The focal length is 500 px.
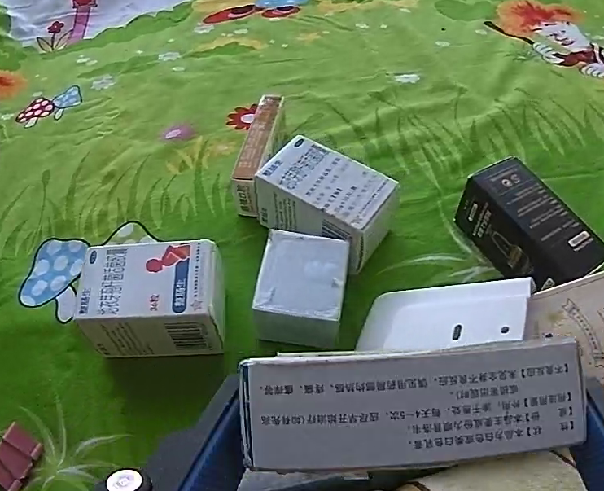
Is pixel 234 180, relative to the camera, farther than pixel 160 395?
Yes

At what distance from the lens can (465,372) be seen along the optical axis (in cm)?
9.5

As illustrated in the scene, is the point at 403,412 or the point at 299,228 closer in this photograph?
the point at 403,412

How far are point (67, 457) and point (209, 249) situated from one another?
0.418 ft

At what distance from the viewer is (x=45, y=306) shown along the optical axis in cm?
26.3

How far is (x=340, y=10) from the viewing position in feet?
1.512

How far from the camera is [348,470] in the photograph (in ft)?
0.308

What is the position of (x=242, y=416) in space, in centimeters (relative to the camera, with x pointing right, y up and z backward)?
(-1.3, -3.4, -9.7)

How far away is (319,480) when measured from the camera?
0.591 ft

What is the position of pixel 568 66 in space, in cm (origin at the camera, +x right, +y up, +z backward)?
(24.6, 17.4, -40.6)

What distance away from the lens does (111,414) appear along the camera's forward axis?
0.749 feet

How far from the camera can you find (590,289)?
0.201 meters

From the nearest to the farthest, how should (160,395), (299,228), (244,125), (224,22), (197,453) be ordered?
(197,453) < (160,395) < (299,228) < (244,125) < (224,22)

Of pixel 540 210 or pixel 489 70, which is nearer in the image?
pixel 540 210

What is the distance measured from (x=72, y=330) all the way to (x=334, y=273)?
0.148m

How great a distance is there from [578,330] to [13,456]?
27.3cm

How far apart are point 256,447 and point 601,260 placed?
212 mm

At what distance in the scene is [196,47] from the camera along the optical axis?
0.424 meters

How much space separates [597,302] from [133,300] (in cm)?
21.0

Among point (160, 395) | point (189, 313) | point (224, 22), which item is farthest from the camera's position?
point (224, 22)

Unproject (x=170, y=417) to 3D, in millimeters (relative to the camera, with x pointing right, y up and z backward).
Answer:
(-66, -81, -227)

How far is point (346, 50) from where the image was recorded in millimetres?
412

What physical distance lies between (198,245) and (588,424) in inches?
7.33
